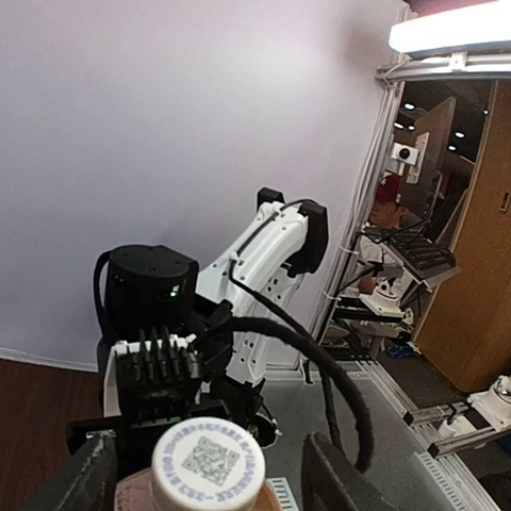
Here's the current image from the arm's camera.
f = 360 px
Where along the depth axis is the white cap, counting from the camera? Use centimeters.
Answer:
Maybe 7.9 cm.
